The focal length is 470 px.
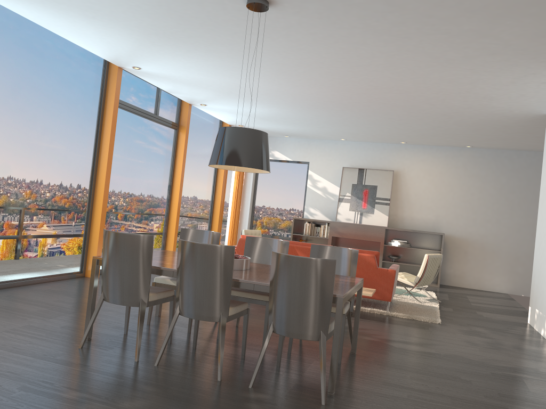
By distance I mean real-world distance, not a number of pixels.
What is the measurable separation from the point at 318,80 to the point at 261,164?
9.77 ft

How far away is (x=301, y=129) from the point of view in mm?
10564

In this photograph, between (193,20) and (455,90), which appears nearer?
(193,20)

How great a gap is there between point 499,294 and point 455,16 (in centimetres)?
761

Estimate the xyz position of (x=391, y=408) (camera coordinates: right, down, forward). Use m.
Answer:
(0.80, 1.42, 3.22)

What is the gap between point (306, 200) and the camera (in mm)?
11783

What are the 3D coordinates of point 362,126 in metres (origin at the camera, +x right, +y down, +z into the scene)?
(1.80, -1.49, 9.55)

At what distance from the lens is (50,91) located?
6.07 meters

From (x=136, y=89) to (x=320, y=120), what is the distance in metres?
3.55

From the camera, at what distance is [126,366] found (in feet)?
11.5

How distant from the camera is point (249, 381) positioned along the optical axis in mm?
3457

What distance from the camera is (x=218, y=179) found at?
432 inches

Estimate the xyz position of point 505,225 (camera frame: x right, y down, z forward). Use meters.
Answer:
(5.10, 0.55, 10.39)

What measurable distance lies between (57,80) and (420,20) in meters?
4.55

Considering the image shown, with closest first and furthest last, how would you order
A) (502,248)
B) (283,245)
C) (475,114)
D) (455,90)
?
(283,245) < (455,90) < (475,114) < (502,248)

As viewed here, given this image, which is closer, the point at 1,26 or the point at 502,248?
the point at 1,26

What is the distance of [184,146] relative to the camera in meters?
9.09

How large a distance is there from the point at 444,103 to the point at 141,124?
193 inches

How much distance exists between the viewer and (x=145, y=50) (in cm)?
610

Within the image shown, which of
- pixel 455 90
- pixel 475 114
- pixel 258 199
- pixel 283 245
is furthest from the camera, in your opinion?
pixel 258 199

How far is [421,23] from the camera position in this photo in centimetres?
441

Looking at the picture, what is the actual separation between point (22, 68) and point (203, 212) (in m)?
5.46

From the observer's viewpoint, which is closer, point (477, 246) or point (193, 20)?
point (193, 20)
